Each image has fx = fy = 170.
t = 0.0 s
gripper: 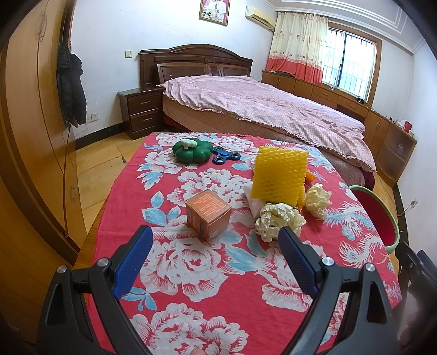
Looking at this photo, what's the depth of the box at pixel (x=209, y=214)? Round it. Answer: about 0.2 m
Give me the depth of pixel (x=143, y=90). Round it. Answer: about 1.4 m
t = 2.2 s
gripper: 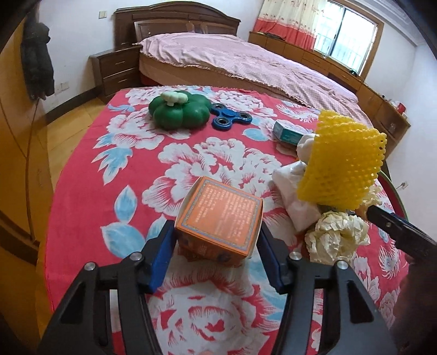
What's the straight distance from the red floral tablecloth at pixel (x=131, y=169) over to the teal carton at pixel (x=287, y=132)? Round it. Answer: about 0.2 m
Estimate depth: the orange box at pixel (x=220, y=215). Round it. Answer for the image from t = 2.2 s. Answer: about 0.1 m
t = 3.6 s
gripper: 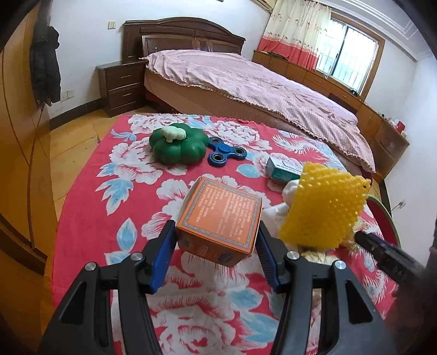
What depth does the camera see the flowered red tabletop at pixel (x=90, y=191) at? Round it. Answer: about 0.2 m
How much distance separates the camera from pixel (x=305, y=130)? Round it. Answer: about 0.7 m
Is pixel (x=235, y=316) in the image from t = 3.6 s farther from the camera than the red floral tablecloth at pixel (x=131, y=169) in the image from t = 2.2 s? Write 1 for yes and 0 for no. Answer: 0
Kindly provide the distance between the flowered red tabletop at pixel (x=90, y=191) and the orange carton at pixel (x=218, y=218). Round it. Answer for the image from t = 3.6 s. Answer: about 0.2 m
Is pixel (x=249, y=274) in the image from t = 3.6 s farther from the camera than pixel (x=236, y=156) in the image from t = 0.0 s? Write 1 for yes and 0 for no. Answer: 0
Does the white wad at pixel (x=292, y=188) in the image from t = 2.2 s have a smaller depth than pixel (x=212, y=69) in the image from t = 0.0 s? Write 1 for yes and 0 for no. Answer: 1
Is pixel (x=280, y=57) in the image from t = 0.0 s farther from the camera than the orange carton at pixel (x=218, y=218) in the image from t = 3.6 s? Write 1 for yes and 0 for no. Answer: 1
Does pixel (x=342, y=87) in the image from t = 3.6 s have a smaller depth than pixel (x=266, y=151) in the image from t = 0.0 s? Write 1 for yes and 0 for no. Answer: 0
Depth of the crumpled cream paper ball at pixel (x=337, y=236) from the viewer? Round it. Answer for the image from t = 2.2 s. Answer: about 0.1 m
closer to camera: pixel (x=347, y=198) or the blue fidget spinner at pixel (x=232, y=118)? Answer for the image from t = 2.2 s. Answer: pixel (x=347, y=198)
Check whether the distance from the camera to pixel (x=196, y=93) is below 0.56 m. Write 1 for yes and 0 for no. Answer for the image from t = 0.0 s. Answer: 0
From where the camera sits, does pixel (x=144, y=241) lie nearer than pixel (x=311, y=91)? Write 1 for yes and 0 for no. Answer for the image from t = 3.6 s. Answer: 1
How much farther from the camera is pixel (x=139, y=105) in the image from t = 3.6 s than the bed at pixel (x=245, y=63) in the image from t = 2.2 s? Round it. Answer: 0.6 m
